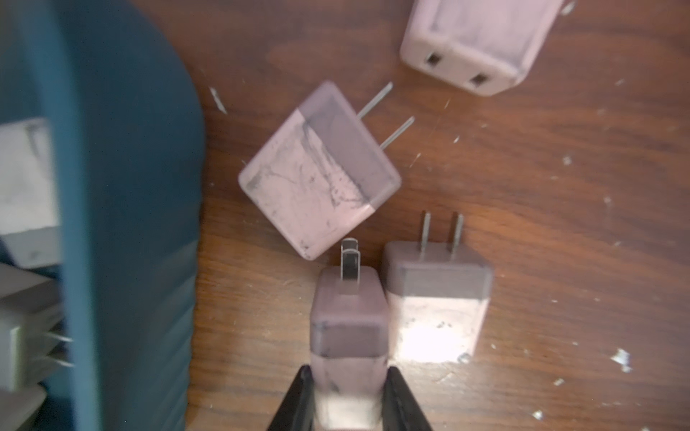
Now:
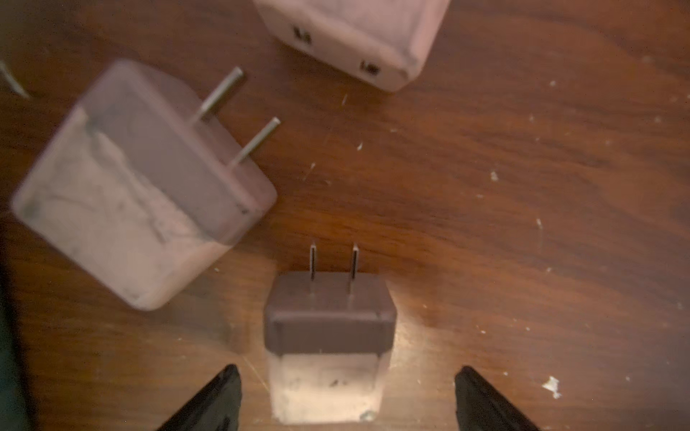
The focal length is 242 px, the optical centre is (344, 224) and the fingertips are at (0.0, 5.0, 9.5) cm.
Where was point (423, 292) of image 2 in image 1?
[502, 262]
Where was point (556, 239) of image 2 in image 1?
[623, 215]
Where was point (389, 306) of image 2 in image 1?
[487, 262]
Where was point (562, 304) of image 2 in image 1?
[629, 277]
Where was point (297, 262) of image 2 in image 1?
[398, 234]
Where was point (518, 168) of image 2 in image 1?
[589, 153]
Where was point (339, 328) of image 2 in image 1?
[450, 276]
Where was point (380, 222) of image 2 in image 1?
[468, 200]
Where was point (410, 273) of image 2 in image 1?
[490, 245]
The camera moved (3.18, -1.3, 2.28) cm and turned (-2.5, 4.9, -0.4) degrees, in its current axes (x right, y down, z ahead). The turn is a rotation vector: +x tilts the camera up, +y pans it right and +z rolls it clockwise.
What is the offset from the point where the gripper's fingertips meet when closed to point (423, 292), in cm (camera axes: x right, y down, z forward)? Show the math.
In image 1: (502, 262)
Lens distortion: small
Without the rotation = (502, 262) rotated by (2.5, -4.9, 0.4) degrees = (473, 251)
Parallax in x = 473 − 423 = 50 px
Pixels from centre = 473 − 344 = 129 px
Depth = (focal length × move right − pixels from centre × move ahead) / parallax = (242 × 3.18 − 129 × 2.28) / 50 = (769.56 − 294.12) / 50 = 475.44 / 50 = 9.5 cm
Right of the camera ≈ 3.1 cm
Down from the camera ≈ 2.5 cm
Offset = (right, down, depth) − fingertips = (3.1, 2.5, 9.5) − (0.0, 5.0, 9.5) = (3.1, -2.5, 0.0) cm
Between the fingers? no
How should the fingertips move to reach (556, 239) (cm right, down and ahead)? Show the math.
In image 1: (623, 215)
Lens distortion: small
Without the rotation = (623, 215) rotated by (2.5, -4.9, 0.4) degrees = (580, 207)
Parallax in y = 207 − 239 = -32 px
Pixels from centre = 207 − 224 = -17 px
Depth = (focal length × move down − pixels from centre × move ahead) / parallax = (242 × (-1.3) − (-17) × 2.28) / (-32) = (-314.6 − (-38.76)) / (-32) = -275.84 / (-32) = 8.6 cm
Right of the camera = (x − centre x) × depth / focal length = (556 − 344) × 8.6 / 242 = 7.5 cm
Down from the camera = (y − centre y) × depth / focal length = (239 − 224) × 8.6 / 242 = 0.5 cm
Offset = (right, down, depth) − fingertips = (7.5, 0.5, 8.6) − (0.0, 5.0, 9.5) = (7.5, -4.5, -0.9) cm
Between the fingers? no
